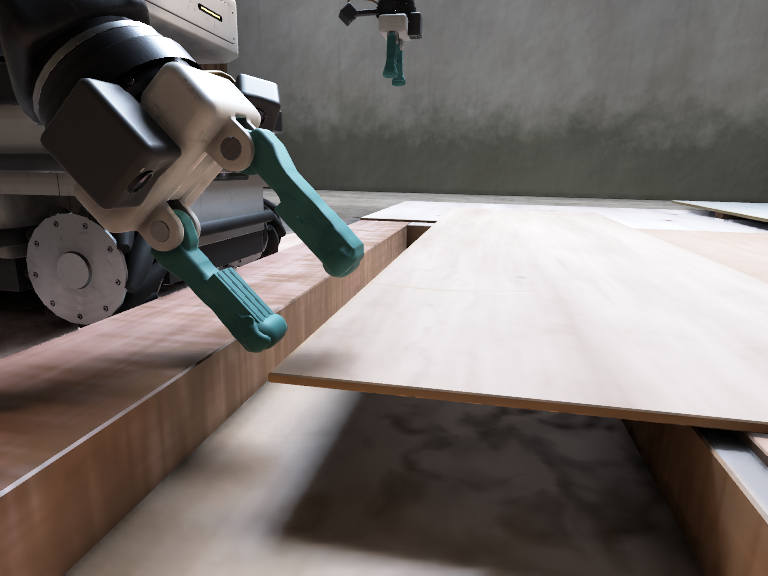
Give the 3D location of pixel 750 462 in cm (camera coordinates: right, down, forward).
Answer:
(10.8, 5.1, 15.0)

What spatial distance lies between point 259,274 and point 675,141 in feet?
11.836

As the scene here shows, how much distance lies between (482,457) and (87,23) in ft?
0.776

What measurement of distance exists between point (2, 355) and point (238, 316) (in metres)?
0.327

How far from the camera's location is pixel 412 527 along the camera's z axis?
176 mm

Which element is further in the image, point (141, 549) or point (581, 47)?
point (581, 47)

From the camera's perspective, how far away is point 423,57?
11.347ft

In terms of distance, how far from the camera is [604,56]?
3.248m

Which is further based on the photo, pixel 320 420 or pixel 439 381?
pixel 320 420

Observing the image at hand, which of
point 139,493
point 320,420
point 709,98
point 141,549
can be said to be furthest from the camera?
point 709,98

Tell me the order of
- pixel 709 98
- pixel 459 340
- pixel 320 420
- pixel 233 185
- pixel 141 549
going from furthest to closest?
pixel 709 98 > pixel 233 185 > pixel 320 420 > pixel 459 340 > pixel 141 549

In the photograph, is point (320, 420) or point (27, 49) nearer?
point (27, 49)

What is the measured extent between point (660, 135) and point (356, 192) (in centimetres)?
201.5

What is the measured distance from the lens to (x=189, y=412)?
21.3 cm

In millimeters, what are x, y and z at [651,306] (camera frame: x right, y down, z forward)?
(154, 11, 294)

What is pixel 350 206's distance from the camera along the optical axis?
224.6cm

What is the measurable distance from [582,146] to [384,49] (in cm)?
149.0

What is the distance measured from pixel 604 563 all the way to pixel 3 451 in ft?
0.606

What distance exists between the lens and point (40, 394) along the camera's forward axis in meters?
0.185

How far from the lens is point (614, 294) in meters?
0.322

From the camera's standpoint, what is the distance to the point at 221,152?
0.208 m

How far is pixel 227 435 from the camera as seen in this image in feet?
0.765

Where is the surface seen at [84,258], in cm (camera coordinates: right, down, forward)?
(-28.1, -2.8, 47.9)
